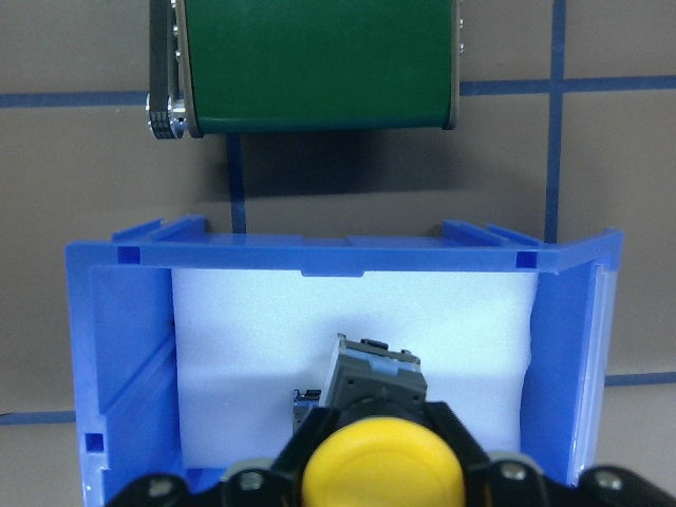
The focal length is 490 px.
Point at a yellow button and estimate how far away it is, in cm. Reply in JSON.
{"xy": [381, 462], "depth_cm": 11.4}
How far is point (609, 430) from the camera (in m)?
0.407
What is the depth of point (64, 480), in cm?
38.7
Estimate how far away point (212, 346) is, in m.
0.349
